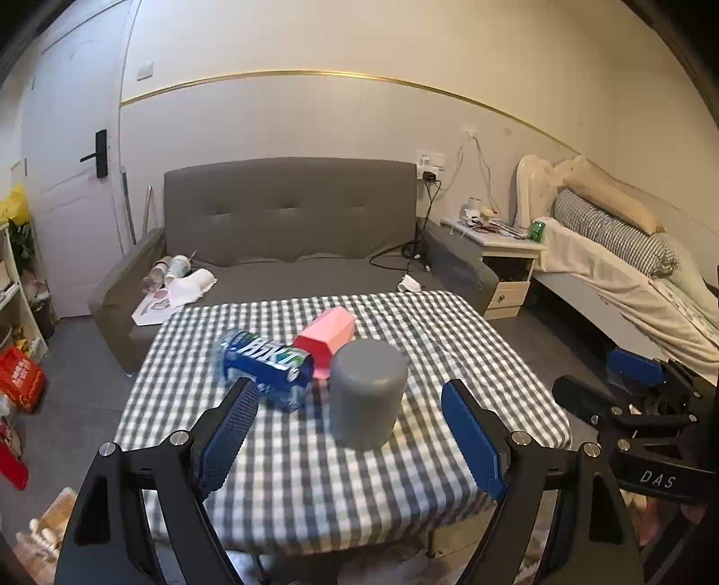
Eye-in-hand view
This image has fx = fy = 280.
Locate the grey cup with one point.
<369, 394>
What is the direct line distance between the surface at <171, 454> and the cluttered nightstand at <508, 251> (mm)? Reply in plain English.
A string stretched from the surface at <171, 454> to the cluttered nightstand at <508, 251> would measure 1402 mm.
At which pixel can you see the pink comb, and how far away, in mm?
I don't see any pink comb in this image.
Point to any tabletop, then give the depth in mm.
<404, 477>, 232 mm
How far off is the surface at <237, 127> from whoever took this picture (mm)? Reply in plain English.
Judging by eye, the surface at <237, 127> is 962 mm from the camera.
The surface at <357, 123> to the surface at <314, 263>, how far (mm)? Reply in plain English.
In the real scene, the surface at <357, 123> and the surface at <314, 263> are separated by 696 mm, point to point.
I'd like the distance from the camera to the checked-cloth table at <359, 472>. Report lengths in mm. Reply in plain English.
The camera is separated from the checked-cloth table at <359, 472> by 238 mm.
